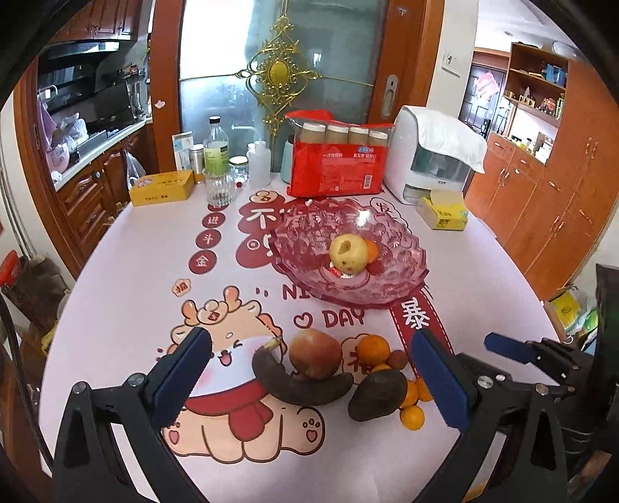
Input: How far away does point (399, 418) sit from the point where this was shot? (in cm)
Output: 25.4cm
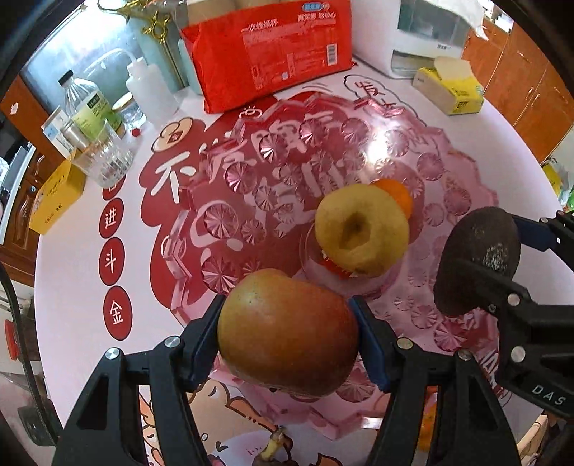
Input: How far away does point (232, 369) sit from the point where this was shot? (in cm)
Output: 8.1cm
